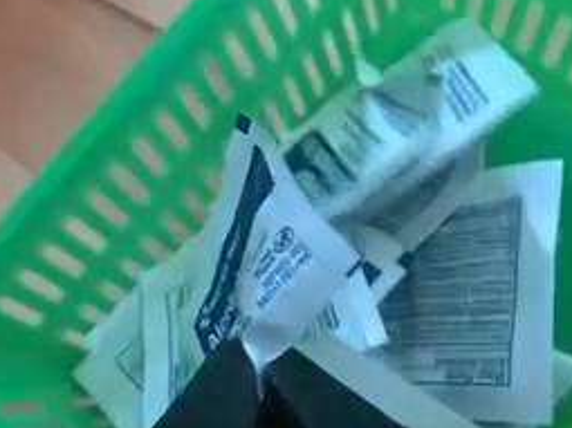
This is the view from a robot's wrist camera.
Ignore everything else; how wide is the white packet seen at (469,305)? 27 mm
